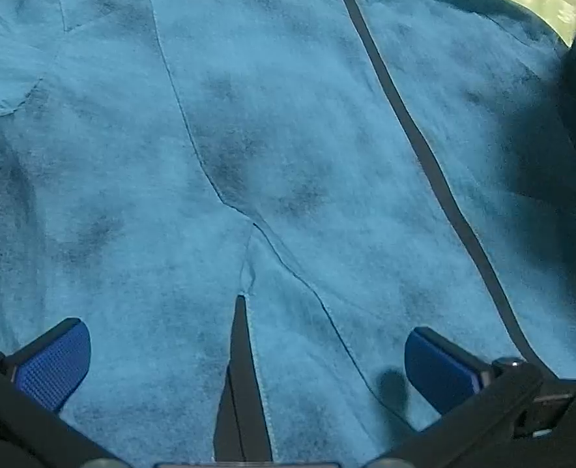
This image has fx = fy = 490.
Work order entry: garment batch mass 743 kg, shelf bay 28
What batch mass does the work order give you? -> 743 kg
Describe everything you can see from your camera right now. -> A blue-teal piece of fabric with a soft, slightly mottled look fills nearly the whole view, crossed by thin seams and dark strips. Two gripper fingers with blue pads reach in from the lower left and lower right corners. A small pale yellowish-green patch shows at the top right corner.
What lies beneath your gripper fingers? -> Blue-teal fabric with dark strips
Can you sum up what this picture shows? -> It is a close-up view of a blue-teal cloth item with seams and dark strips, seen between two blue-padded gripper fingers.
The spot at x=287, y=392 or the spot at x=122, y=68, farther from camera? Format: JSON -> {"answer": "spot at x=122, y=68"}
Find the distance between the large teal zip jacket seen at x=234, y=92 and the camera. Use cm. Format: JSON -> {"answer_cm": 31.9}
